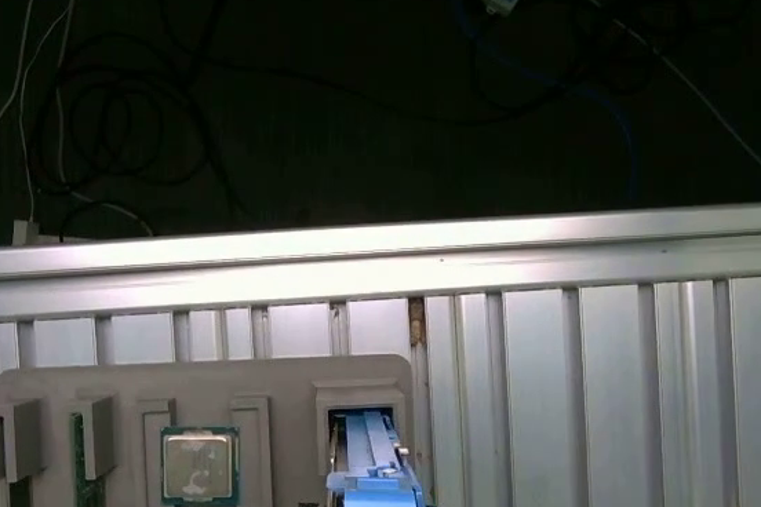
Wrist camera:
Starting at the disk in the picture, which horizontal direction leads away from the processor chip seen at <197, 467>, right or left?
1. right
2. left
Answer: 1.
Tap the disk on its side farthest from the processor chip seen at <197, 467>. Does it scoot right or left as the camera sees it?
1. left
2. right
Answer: 1.
